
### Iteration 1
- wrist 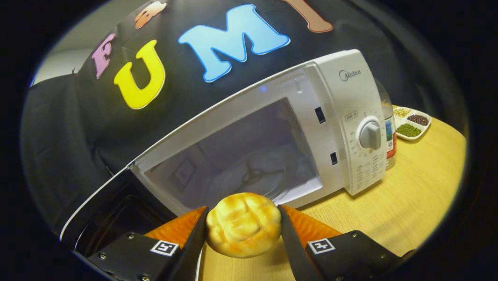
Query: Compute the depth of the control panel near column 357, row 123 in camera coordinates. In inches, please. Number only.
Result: 5.5
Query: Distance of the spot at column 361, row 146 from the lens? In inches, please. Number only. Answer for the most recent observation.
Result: 6.1

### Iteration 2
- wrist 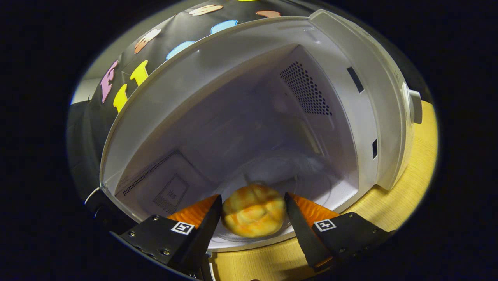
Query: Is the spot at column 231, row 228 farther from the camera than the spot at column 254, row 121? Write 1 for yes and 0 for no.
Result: 0
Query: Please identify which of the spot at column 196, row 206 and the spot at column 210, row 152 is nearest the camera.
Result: spot at column 196, row 206

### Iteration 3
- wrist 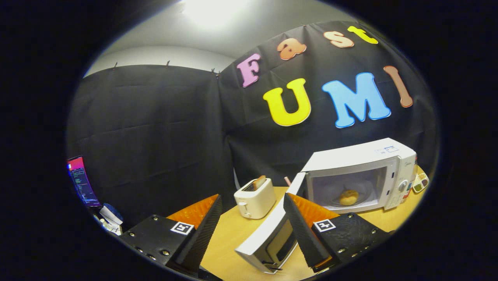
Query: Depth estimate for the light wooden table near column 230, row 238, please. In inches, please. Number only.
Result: 14.3
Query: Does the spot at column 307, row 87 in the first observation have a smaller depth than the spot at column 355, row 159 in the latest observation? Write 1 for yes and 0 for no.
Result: 1
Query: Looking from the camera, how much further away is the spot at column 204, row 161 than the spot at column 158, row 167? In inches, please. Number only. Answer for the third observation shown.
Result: 9.7
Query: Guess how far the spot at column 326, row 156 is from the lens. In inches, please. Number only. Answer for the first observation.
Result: 7.4
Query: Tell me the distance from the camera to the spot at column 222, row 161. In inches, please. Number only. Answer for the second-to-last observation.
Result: 11.6
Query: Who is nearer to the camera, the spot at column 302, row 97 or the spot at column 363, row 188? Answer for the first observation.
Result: spot at column 302, row 97
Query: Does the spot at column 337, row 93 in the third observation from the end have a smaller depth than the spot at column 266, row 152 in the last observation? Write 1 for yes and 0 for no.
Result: 1
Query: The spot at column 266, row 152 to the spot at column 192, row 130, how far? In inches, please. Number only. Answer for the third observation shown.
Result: 21.8
